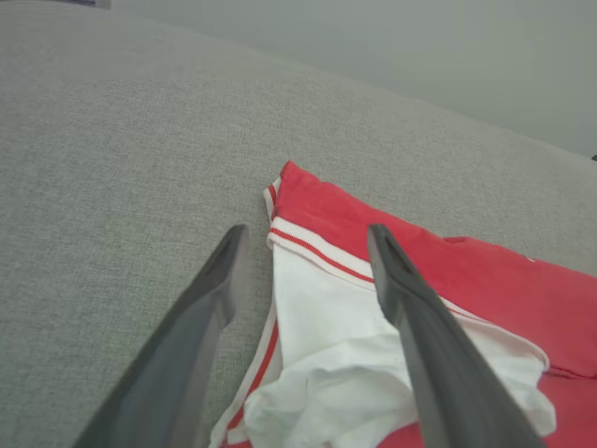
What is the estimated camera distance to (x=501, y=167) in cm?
33.9

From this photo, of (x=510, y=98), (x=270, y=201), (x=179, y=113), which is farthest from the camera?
(x=510, y=98)

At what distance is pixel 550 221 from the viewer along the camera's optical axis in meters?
0.299

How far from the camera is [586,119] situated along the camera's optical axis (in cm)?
66.9

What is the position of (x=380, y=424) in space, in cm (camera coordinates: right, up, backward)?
(3.4, -8.4, -12.9)

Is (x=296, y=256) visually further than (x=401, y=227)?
No

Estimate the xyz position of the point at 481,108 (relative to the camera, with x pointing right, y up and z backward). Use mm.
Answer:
(404, 255, -660)

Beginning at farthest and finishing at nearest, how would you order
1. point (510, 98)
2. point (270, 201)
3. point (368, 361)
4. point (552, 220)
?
1. point (510, 98)
2. point (552, 220)
3. point (270, 201)
4. point (368, 361)

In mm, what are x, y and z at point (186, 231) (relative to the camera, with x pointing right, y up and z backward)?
(-66, -4, -179)

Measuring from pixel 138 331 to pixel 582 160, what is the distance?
63.8cm

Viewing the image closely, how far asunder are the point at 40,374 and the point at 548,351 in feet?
0.921

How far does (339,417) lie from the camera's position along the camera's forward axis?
0.125 meters

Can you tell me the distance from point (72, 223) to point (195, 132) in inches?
4.16

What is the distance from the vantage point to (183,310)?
0.070m

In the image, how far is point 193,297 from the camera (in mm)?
73

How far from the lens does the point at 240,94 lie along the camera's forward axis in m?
0.275

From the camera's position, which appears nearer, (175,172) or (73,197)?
(73,197)

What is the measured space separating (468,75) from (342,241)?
1.997 feet

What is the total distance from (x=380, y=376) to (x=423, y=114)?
1.101 ft

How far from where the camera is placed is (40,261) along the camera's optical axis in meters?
0.147

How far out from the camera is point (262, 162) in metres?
0.229

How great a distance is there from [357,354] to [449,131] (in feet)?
1.058

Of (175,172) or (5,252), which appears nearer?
(5,252)
